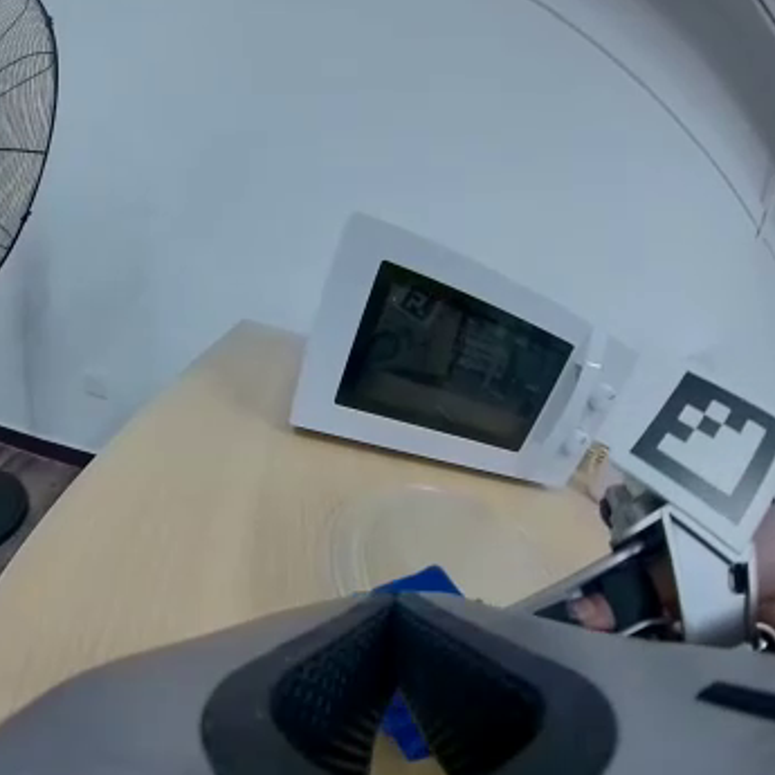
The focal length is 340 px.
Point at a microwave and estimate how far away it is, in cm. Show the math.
Location: (430, 356)
Edges: (434, 458), (496, 273)
Apparent span = sqrt((496 - 434)^2 + (458 - 273)^2) = 195 px
True span: about 23.9 cm
Distance = focal length * true span / apparent span = 340 * 23.9 / 195 = 41.7 cm
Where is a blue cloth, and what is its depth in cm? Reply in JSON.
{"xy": [425, 580], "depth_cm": 18.1}
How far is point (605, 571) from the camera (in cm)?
12.1
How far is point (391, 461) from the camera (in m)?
0.430
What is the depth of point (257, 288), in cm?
96.7
